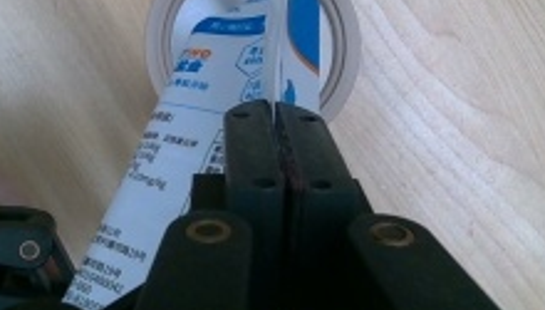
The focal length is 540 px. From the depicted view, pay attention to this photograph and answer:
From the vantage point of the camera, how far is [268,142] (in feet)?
0.327

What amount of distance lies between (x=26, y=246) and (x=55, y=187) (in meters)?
0.154

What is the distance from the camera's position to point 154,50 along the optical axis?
0.186 metres

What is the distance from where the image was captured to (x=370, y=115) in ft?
0.980

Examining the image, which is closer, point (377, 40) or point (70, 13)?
point (70, 13)

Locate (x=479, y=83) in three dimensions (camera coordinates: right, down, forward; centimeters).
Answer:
(11.4, -4.0, 30.8)

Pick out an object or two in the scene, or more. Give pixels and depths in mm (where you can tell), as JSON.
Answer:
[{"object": "container", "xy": [164, 43], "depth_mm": 188}, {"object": "pouch", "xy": [184, 155]}]

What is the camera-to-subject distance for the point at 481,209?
1.029 feet

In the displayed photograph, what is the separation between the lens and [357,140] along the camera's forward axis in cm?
29.9

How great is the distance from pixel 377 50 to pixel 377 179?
0.070 meters

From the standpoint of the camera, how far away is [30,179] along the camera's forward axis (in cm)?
27.1

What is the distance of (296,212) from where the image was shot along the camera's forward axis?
84mm

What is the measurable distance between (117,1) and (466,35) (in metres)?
0.191

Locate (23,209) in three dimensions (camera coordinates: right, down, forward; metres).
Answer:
(-0.064, 0.014, 0.134)

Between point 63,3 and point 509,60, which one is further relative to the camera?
point 509,60

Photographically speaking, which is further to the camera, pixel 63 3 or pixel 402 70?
pixel 402 70

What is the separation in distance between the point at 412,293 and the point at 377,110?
241 millimetres

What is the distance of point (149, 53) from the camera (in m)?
0.186
